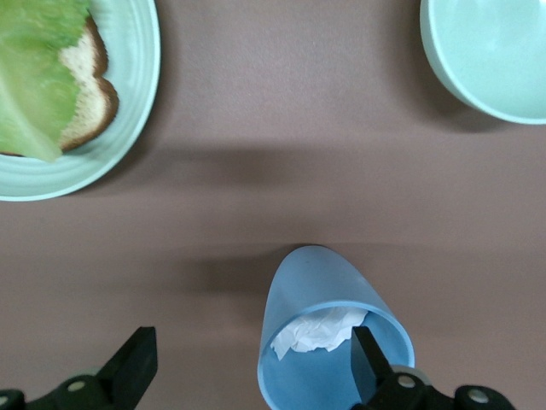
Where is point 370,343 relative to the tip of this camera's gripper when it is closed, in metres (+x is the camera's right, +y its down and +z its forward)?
(0.048, -0.008, -0.033)

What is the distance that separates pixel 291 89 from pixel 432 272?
18.0 centimetres

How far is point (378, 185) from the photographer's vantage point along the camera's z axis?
0.24 m

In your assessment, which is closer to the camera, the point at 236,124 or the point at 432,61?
the point at 432,61

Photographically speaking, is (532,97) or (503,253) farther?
(503,253)

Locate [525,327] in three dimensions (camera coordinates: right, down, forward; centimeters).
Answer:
(21.3, 10.2, 28.0)

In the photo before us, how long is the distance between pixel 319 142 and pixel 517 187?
0.510ft

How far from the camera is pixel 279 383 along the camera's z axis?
187 millimetres

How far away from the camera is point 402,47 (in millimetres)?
220

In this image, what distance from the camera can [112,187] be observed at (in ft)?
0.79

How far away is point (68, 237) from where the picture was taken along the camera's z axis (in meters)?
0.25

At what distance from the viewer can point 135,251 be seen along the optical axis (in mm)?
253

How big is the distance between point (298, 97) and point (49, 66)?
151 mm

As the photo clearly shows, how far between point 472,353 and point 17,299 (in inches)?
15.04

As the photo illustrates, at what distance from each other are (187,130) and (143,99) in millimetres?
35

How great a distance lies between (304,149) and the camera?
23.7cm

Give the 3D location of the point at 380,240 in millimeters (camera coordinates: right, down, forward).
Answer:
(82, 25, 256)

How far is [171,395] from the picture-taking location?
289 millimetres

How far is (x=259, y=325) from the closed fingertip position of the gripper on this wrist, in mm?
114

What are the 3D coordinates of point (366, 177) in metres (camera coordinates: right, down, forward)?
(0.067, -0.023, 0.243)

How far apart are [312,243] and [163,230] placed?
0.11 metres

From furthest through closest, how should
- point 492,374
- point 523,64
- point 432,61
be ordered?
1. point 492,374
2. point 523,64
3. point 432,61

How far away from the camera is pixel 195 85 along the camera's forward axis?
223 mm

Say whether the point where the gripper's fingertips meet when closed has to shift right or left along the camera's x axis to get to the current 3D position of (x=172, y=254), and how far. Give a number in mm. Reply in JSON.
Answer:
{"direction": "left", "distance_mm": 69}

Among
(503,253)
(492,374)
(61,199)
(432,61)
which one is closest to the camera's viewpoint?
(432,61)

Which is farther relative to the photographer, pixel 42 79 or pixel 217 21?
pixel 217 21

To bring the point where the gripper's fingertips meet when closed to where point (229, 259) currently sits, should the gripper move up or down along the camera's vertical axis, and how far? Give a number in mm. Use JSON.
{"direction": "up", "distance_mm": 23}
